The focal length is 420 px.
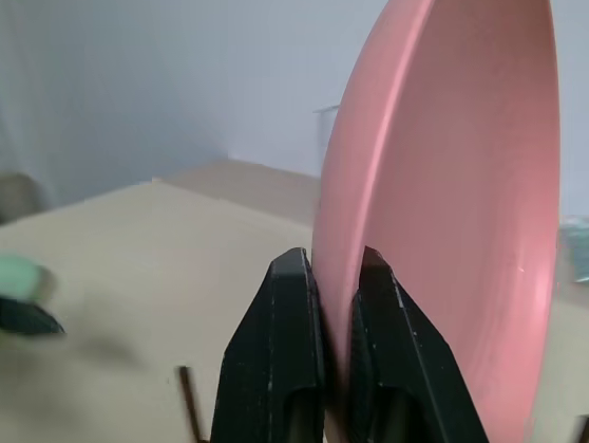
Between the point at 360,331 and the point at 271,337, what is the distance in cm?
1.4

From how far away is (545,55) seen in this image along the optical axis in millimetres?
169

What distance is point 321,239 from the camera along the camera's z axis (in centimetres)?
7.4

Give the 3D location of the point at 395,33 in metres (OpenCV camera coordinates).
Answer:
(0.017, -0.033, 0.073)

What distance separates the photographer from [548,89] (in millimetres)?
182

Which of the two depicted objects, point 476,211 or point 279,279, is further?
point 476,211

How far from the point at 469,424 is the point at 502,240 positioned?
0.161 m

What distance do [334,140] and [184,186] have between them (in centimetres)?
78.9

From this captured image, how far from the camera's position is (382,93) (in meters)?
0.068

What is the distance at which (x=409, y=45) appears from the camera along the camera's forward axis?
69 millimetres

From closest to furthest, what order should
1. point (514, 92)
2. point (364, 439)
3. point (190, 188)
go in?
1. point (364, 439)
2. point (514, 92)
3. point (190, 188)

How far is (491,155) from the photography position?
18.2cm

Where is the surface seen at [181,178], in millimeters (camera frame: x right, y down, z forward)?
(-242, -92, 881)

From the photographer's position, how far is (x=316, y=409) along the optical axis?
0.194 ft

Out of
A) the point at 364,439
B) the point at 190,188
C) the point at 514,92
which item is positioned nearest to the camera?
the point at 364,439

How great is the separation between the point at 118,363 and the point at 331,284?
1.196ft

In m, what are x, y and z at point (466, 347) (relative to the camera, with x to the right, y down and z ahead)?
(0.075, 0.055, 0.182)

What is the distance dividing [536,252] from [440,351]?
0.169 metres

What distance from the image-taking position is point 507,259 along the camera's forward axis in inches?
7.94

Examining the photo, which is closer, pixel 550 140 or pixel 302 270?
pixel 302 270

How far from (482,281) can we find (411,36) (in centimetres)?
15.3

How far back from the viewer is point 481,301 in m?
0.192
